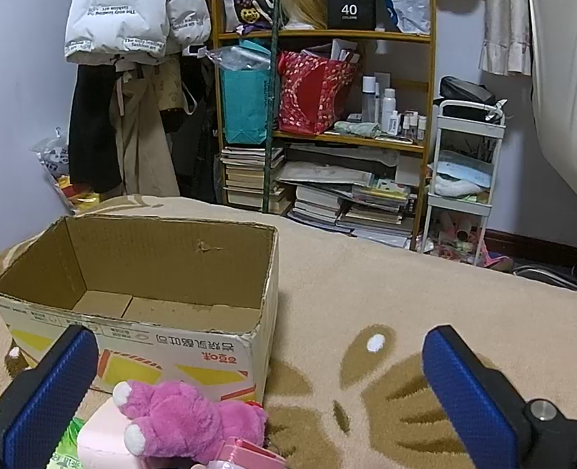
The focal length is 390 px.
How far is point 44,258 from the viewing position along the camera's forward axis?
1.144 ft

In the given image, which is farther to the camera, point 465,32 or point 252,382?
point 465,32

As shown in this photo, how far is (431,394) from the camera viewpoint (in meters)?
0.327

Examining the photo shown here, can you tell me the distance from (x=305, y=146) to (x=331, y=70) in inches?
10.98

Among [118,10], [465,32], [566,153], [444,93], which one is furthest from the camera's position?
[465,32]

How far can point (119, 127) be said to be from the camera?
46.63 inches

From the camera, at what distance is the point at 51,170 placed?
1.173 meters

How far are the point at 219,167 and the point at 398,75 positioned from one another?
2.335ft

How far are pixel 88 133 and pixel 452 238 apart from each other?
1277 mm

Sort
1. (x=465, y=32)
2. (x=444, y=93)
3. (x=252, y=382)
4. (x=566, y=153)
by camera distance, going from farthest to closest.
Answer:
(x=465, y=32) > (x=444, y=93) > (x=566, y=153) > (x=252, y=382)

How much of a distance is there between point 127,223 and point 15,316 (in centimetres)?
15.6

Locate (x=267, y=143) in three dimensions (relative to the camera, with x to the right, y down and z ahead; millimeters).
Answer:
(-62, -276, 1158)

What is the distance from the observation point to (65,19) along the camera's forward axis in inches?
44.42

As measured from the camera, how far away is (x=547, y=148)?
0.854 meters

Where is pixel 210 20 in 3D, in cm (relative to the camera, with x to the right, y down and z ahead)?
(-24.0, -67.7, 107.0)

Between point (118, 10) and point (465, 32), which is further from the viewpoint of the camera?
point (465, 32)

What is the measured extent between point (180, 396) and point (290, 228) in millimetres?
412

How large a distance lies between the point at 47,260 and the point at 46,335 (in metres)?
0.111

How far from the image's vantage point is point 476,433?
73 mm

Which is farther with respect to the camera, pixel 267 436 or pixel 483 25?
pixel 483 25

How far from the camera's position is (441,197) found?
41.84 inches

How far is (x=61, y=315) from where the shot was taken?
0.850 ft

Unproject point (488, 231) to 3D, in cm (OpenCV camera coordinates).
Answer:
(76.5, -0.5, 133.5)
